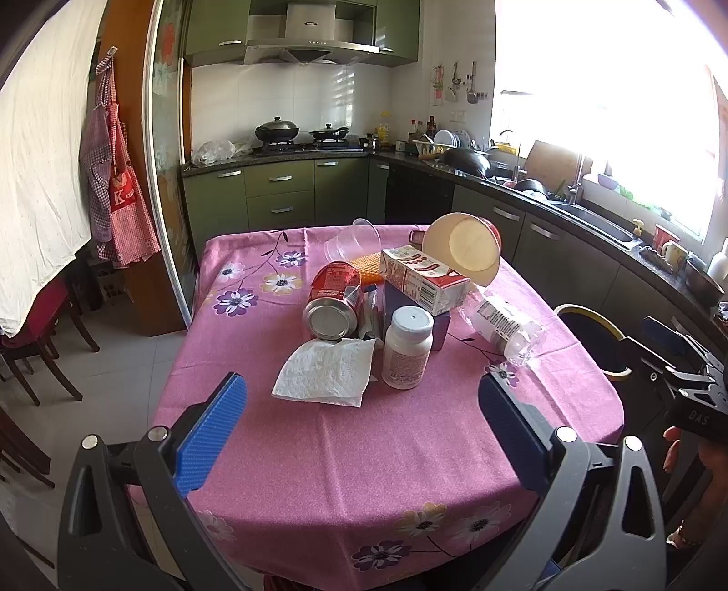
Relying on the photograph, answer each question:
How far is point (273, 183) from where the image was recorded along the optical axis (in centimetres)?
163.8

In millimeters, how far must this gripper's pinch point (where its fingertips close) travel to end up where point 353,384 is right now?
110

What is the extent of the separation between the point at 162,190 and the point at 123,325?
3.086ft

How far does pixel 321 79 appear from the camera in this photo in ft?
5.772

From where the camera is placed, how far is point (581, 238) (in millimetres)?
665

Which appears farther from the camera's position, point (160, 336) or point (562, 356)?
point (160, 336)

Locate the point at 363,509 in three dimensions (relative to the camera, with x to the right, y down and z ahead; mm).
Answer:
(2, 172, 180)

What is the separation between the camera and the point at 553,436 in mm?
63

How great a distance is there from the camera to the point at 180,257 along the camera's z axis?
130.4 centimetres

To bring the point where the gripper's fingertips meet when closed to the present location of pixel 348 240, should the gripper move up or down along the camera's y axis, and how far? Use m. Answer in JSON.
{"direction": "up", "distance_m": 0.145}

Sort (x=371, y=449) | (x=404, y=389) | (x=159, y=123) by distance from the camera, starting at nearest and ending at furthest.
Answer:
1. (x=371, y=449)
2. (x=404, y=389)
3. (x=159, y=123)

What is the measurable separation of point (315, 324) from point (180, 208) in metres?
1.594

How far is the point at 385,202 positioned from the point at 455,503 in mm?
1736

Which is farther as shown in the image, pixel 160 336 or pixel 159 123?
pixel 160 336

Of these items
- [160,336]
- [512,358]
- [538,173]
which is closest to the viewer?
[512,358]

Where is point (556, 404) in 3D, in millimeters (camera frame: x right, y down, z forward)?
(235, 129, 259)

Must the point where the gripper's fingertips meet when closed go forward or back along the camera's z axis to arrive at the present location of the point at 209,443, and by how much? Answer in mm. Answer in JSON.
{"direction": "back", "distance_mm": 57}

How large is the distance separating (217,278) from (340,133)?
1780mm

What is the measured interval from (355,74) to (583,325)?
96.20 inches

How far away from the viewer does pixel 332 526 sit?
0.167 metres

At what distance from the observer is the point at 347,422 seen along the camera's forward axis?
25.2cm

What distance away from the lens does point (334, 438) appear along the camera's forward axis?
0.776 feet

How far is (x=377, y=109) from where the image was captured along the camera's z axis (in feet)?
6.805

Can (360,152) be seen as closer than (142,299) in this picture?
No

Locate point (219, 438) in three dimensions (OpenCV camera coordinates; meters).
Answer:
(-0.050, 0.050, 0.081)

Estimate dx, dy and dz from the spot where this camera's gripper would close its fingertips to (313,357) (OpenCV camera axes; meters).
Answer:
(-0.047, 0.025, 0.142)

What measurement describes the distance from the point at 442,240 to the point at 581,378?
308 millimetres
